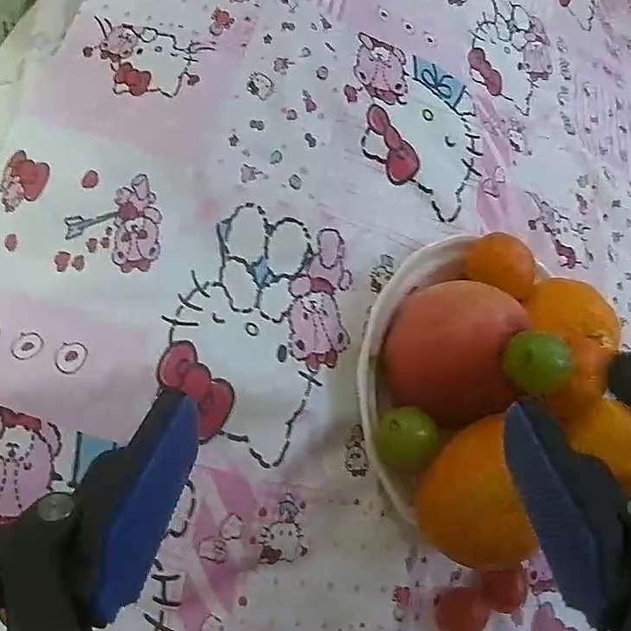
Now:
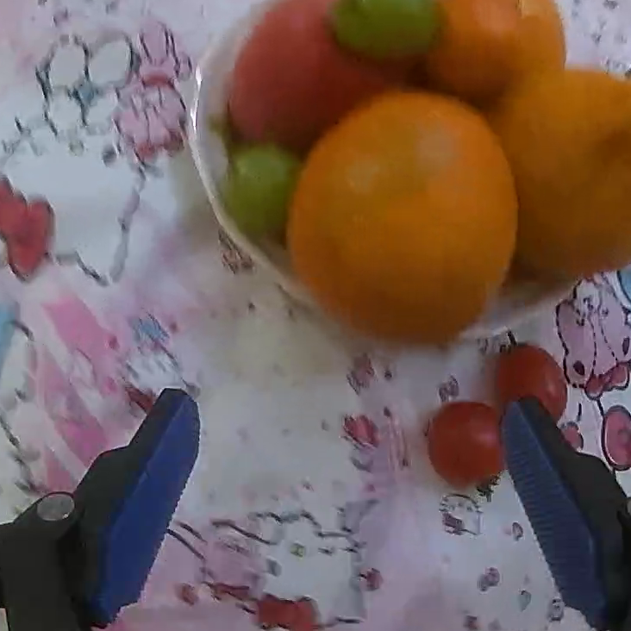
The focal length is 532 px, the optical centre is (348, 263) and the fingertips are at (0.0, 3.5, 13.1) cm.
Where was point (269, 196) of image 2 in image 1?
[416, 454]
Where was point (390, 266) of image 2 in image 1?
[497, 542]
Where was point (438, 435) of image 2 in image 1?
[445, 605]
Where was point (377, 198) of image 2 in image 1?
[503, 503]
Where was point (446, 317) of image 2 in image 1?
[494, 561]
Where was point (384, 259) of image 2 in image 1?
[492, 540]
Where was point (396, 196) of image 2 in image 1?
[514, 507]
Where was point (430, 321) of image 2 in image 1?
[487, 561]
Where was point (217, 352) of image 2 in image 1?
[325, 528]
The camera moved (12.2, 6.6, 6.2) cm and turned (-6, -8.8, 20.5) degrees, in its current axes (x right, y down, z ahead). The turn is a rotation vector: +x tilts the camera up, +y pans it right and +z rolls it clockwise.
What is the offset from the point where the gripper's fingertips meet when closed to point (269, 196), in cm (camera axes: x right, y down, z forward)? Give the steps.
In image 1: (416, 454)
Lens distortion: small
Corrected for the turn = (416, 454) rotated by (6, 8.8, -20.5) degrees = (551, 350)
Disparity in x = 551 - 269 = 282 px
Pixels from centre = 551 - 348 = 203 px
Depth = (focal length * move right - pixels from centre * move ahead) / disparity = (532 * 12.2 - 203 * 6.2) / 282 = (6490.4 - 1258.6) / 282 = 5231.8 / 282 = 18.6 cm
Right of the camera = (x - centre x) * depth / focal length = (269 - 348) * 18.6 / 532 = -2.8 cm
Down from the camera = (y - centre y) * depth / focal length = (196 - 263) * 18.6 / 532 = -2.3 cm
From the fingertips = (right, down, depth) - fingertips = (-2.8, -2.3, 18.6) - (0.0, 3.5, 13.1) = (-2.8, -5.8, 5.5) cm
Would the fingertips close on that exact spot? no
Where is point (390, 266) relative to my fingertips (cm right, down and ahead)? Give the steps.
In image 1: (497, 542)
Lens distortion: too large to triangulate
Estimated depth: about 14.0 cm
Right of the camera = (x - centre x) * depth / focal length = (390 - 348) * 14.0 / 532 = 1.1 cm
Down from the camera = (y - centre y) * depth / focal length = (266 - 263) * 14.0 / 532 = 0.1 cm
From the fingertips = (right, down, depth) - fingertips = (1.1, 0.1, 14.0) - (0.0, 3.5, 13.1) = (1.1, -3.4, 0.9) cm
Would the fingertips close on that exact spot? no
